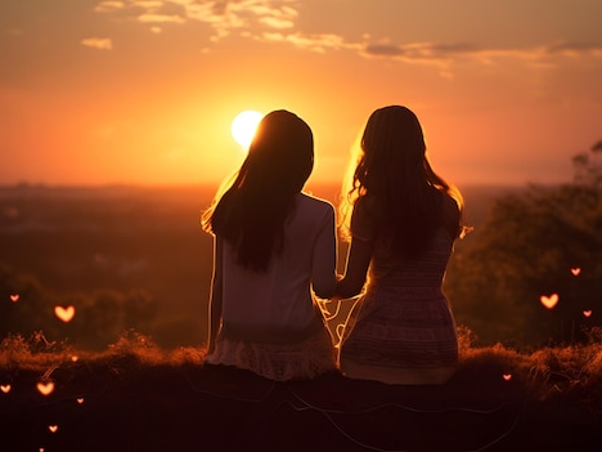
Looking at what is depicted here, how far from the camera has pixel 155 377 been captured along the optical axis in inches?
273

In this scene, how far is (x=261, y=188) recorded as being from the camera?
6.50 metres

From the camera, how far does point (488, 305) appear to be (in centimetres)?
3982

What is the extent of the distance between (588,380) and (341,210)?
226 cm

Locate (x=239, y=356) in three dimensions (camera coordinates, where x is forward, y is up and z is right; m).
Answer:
(6.77, -0.98, -0.46)

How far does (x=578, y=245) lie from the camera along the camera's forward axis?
3827 centimetres

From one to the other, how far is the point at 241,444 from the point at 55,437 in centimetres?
136

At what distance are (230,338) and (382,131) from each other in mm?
1942

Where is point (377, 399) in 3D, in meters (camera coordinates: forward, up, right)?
(6.52, -1.26, 0.56)

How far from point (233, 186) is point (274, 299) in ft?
2.96

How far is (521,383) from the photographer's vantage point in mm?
6797

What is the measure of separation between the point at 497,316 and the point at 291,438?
1356 inches

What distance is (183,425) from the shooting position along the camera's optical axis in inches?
257

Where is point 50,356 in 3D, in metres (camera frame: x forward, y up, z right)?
(7.37, -1.06, -2.05)

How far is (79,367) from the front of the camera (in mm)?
7022

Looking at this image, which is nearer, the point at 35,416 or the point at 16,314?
the point at 35,416

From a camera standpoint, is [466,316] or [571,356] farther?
[466,316]

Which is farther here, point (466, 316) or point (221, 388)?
point (466, 316)

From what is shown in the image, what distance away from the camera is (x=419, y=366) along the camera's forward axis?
6.79 meters

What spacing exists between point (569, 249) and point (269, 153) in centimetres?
3406

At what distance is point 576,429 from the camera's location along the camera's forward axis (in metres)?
6.45
